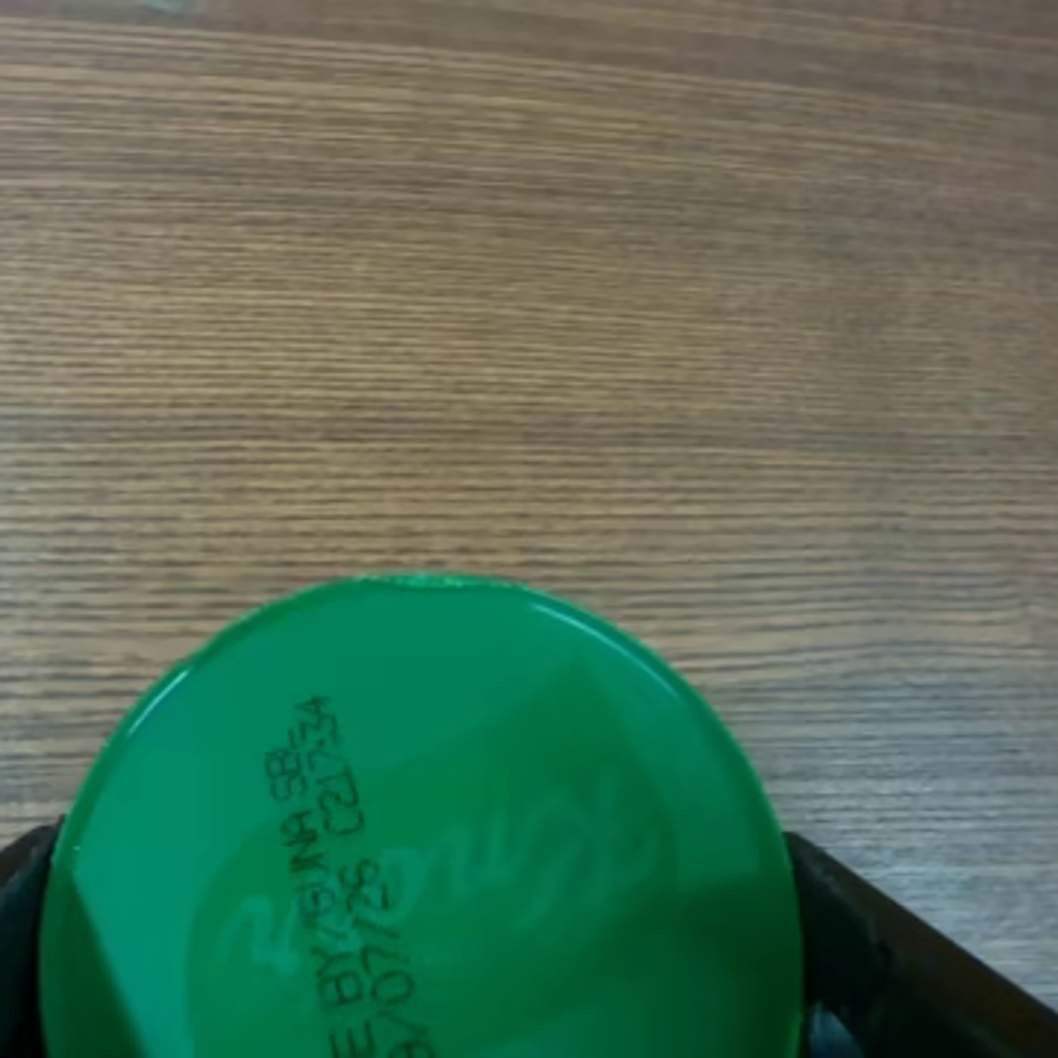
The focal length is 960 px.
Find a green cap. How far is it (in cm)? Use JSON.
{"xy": [418, 847], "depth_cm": 7.7}
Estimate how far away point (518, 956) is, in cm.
7.5
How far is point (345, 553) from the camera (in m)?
0.190
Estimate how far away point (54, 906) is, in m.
0.076
